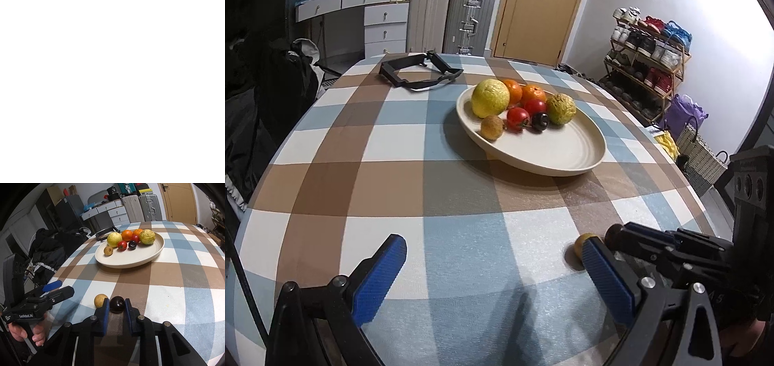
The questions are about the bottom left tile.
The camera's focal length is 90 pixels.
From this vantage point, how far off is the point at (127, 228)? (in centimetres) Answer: 39.6 cm
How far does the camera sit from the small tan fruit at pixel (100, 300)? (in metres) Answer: 0.131 m
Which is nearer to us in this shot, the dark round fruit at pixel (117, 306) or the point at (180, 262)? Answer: the dark round fruit at pixel (117, 306)
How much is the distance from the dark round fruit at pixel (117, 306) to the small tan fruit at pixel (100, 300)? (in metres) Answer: 0.030 m
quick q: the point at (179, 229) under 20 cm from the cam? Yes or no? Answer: no
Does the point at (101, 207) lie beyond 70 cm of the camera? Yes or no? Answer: yes
